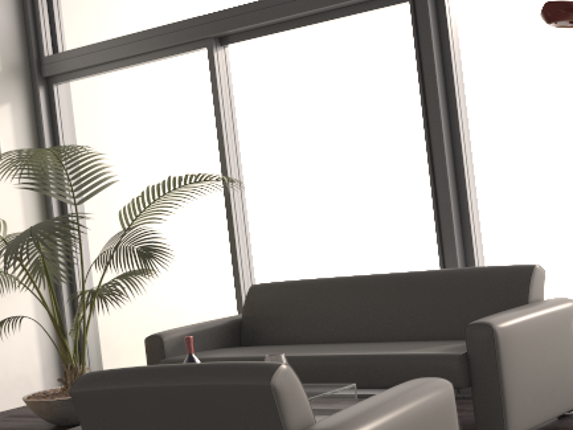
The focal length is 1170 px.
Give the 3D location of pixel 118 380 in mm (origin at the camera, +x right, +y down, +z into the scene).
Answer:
(-446, 440, 3131)

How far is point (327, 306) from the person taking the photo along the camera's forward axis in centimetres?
617

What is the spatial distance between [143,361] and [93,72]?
2.26 meters

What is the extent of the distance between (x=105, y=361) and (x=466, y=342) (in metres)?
4.18

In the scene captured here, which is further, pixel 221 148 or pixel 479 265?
pixel 221 148

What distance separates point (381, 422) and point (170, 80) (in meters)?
6.58

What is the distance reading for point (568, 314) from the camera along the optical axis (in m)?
5.38

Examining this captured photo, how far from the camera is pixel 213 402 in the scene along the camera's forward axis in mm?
2993

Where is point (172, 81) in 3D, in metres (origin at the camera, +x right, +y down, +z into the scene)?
(-0.90, -1.06, 9.35)

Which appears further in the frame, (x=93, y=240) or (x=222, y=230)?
(x=222, y=230)

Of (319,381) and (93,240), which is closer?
(319,381)

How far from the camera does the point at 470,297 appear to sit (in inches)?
222

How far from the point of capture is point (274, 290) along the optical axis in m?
6.47

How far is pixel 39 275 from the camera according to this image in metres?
7.90

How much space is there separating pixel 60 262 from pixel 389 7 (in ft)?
9.53

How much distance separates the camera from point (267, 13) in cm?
690

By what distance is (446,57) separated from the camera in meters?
6.22

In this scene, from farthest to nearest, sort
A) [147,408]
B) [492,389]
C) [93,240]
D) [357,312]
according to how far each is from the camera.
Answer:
1. [93,240]
2. [357,312]
3. [492,389]
4. [147,408]

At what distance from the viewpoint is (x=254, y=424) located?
2.96 m

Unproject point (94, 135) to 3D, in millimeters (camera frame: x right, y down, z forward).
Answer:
(-1407, -583, 8664)

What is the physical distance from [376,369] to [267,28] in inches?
105

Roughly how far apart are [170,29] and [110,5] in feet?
5.46

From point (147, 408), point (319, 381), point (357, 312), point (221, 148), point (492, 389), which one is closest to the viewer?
point (147, 408)
